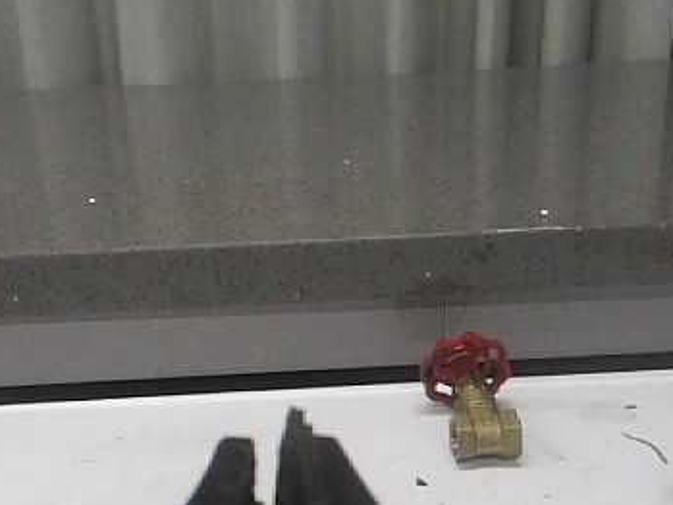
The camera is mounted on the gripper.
Verify: the point at (22, 295) has smaller depth from the camera than the point at (521, 24). Answer yes or no.
Answer:
yes
What's the straight distance from the point at (639, 371) over to the point at (62, 236)? Reply in plain English.
Answer:
About 14.4 in, straight-line.
I want the depth gap: how far behind the point at (639, 371) is the point at (126, 89)? Reply in plain English.
Answer:
The point at (126, 89) sits 20.5 in further back.
What is the distance between the camera and the point at (639, 394)? Reply in plain English.
Answer:
22.1 in or so.
The point at (521, 24) to the point at (126, 89), how far? Reply in plain English.
Answer:
I get 19.1 in.
Depth of the point at (635, 199) from the viewer? Reply in plain English.
Answer:
Roughly 24.0 in from the viewpoint.
At what distance from the camera does the point at (62, 236) appear? Reply in plain English.
Answer:
The depth is 22.8 in.
